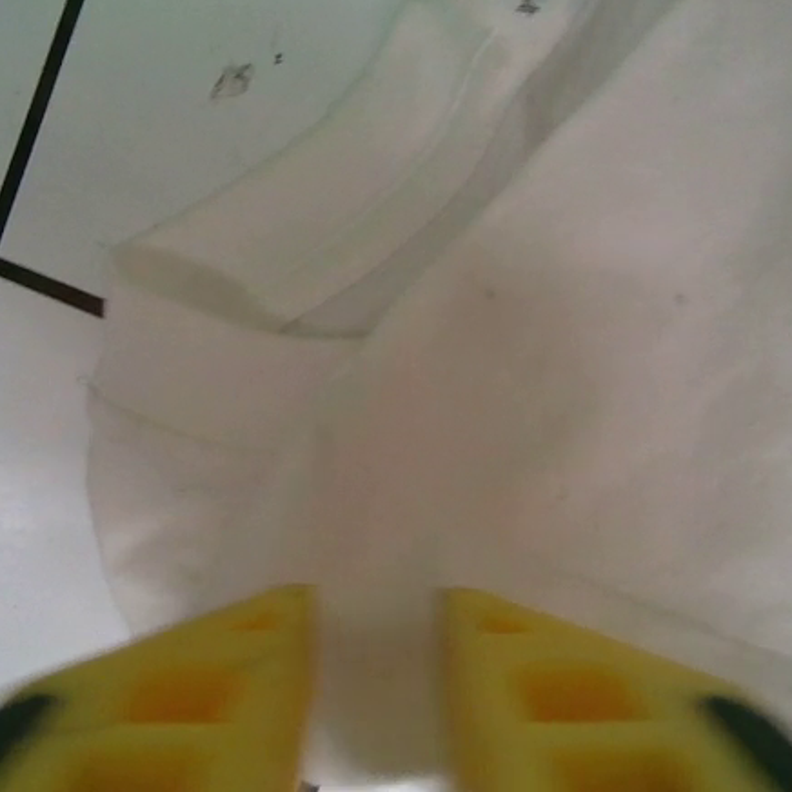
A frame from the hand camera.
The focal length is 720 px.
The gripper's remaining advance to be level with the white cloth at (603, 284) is 4.5 centimetres.
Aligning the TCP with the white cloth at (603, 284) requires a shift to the right.
